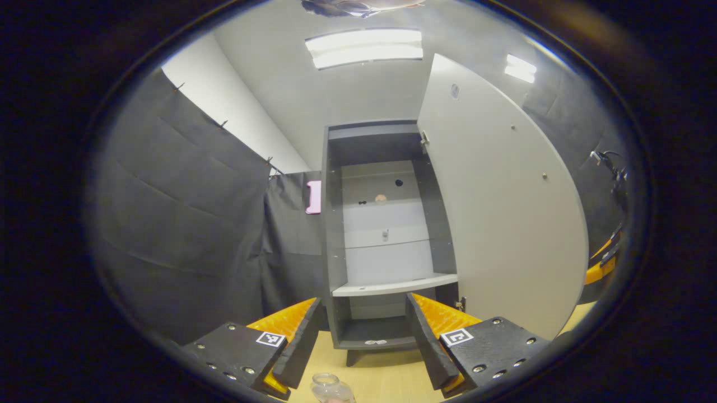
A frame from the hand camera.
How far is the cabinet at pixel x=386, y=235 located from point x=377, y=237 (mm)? 39 mm
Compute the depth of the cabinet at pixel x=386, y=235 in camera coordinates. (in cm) 74 cm
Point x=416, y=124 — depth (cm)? 61 cm
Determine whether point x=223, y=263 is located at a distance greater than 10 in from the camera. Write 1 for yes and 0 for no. 1
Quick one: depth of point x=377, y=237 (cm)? 74 cm
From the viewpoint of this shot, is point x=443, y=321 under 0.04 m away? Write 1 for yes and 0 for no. 0
